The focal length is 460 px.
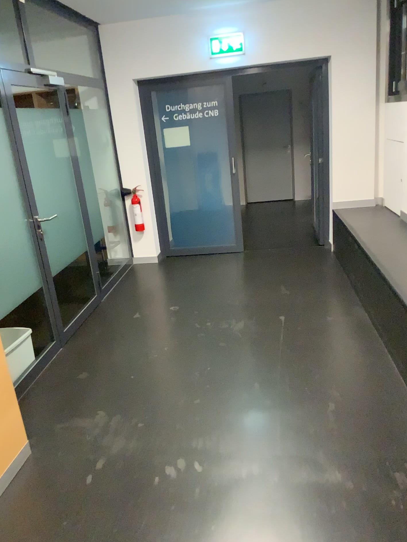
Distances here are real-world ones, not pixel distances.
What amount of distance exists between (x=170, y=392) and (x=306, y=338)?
1.08 meters

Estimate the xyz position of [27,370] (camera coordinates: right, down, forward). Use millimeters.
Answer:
(-1166, 662, 3033)

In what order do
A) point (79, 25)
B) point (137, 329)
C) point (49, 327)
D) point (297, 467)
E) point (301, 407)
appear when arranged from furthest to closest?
point (79, 25) → point (137, 329) → point (49, 327) → point (301, 407) → point (297, 467)

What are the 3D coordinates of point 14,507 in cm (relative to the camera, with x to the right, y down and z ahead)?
(-84, 105, 204)

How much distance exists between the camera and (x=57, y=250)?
3632 millimetres

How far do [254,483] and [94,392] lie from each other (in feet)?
4.12

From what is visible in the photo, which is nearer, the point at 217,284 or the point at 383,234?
the point at 383,234

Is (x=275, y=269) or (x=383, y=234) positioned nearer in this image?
(x=383, y=234)

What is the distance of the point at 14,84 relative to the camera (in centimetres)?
304

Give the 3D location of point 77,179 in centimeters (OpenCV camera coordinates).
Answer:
(-113, -83, 409)

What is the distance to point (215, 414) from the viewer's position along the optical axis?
8.43 ft

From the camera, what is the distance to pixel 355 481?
2016mm

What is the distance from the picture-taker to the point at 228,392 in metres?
2.76

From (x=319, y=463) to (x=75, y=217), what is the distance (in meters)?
2.89

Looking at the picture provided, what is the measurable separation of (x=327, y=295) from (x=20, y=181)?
8.59 feet

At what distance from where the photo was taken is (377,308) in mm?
3263

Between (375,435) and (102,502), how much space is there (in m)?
1.33

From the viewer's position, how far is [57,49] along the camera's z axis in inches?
151

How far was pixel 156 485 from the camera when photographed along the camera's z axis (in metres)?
2.09

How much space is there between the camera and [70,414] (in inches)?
106

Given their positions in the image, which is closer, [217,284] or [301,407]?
[301,407]

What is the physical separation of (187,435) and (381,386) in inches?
45.5

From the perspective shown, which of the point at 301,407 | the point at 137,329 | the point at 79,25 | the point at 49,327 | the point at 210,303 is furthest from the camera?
the point at 79,25
